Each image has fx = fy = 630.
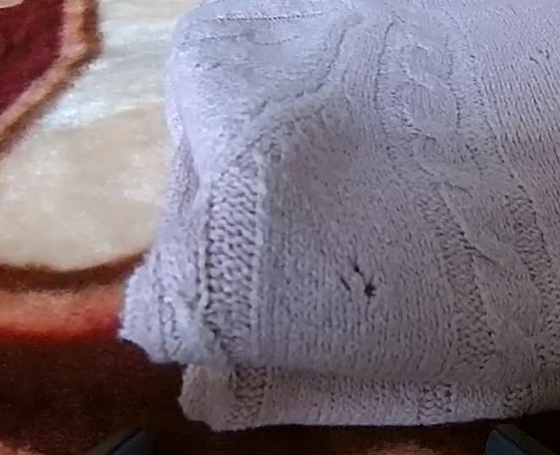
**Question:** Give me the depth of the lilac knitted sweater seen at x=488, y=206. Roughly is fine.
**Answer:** 0.15 metres.

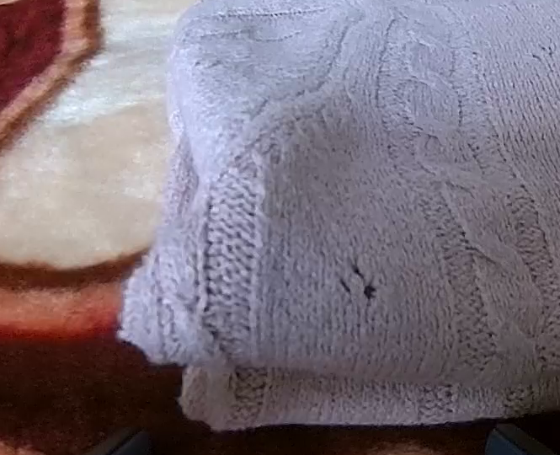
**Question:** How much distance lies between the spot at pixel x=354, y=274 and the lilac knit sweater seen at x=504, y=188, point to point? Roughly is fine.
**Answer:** roughly 0.06 metres

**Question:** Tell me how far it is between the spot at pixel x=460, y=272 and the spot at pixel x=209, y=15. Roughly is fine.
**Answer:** Straight line: 0.15 metres.

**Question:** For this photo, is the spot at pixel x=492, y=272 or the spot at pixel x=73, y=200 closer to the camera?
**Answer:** The spot at pixel x=492, y=272 is nearer the lens.

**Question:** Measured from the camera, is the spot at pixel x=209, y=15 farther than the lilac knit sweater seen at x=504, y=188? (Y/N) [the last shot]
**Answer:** Y.

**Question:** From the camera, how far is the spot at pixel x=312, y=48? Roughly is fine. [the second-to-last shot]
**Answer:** 0.20 metres, roughly.

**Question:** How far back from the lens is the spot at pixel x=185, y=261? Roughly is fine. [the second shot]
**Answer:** Maybe 0.12 metres.

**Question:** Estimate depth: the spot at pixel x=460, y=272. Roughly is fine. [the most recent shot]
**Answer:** I'd say 0.14 metres.

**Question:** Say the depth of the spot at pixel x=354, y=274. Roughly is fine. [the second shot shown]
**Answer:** Roughly 0.13 metres.

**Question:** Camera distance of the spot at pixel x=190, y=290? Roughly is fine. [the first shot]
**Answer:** It's about 0.12 metres away.

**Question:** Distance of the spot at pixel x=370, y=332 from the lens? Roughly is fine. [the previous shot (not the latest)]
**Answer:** It's roughly 0.13 metres from the lens.

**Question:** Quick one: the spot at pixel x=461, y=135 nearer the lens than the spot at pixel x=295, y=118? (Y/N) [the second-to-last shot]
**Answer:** N.

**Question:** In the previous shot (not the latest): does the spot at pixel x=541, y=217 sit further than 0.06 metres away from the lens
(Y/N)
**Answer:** Y.

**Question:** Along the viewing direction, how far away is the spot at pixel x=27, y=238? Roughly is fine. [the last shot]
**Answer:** The spot at pixel x=27, y=238 sits about 0.22 metres away.

